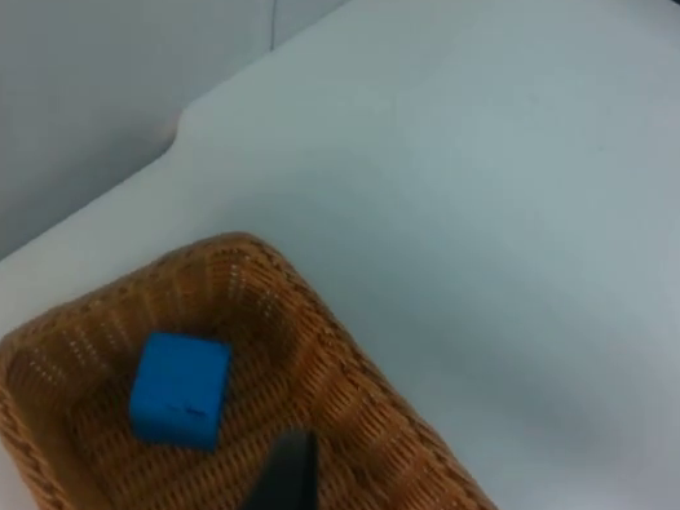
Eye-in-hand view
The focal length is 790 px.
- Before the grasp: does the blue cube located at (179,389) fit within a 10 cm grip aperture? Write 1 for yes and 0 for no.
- 1
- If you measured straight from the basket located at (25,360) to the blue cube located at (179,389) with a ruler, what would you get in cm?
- Roughly 9.3 cm
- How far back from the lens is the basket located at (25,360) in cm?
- Roughly 46.4 cm
